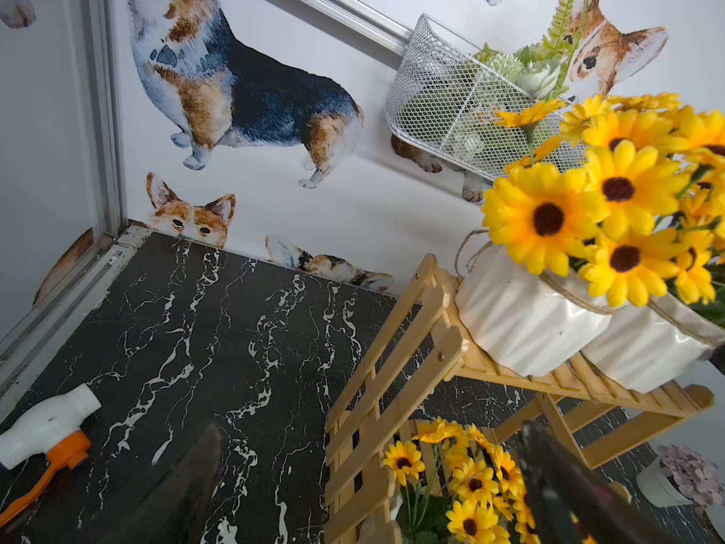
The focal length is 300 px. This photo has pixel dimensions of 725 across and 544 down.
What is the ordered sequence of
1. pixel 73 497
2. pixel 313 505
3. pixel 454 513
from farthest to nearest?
pixel 313 505 → pixel 73 497 → pixel 454 513

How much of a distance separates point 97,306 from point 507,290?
50.9 cm

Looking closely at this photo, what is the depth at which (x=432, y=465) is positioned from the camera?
1.009 feet

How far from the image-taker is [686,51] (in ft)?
1.492

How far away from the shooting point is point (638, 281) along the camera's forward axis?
13.2cm

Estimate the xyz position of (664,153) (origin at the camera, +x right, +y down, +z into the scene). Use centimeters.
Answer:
(12.9, -4.7, 12.5)

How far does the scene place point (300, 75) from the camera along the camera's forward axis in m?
0.443

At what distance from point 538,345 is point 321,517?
0.313 metres

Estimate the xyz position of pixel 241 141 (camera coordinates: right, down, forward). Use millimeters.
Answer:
(-194, -197, 491)

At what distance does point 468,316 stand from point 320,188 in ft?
1.304

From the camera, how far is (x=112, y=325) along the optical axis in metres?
0.412

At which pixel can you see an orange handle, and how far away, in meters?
(31, 494), 0.271 meters

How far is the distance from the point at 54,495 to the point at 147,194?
0.409m

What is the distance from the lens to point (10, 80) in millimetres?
311

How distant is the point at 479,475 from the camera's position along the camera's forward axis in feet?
0.870

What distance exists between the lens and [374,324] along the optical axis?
604 mm

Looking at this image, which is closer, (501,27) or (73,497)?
(73,497)
